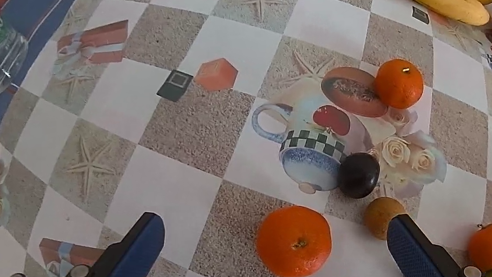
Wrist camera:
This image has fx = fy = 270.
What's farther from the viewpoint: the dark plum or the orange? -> the dark plum
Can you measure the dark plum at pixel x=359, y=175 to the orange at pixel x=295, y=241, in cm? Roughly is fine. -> about 5 centimeters
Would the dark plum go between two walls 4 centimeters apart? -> yes
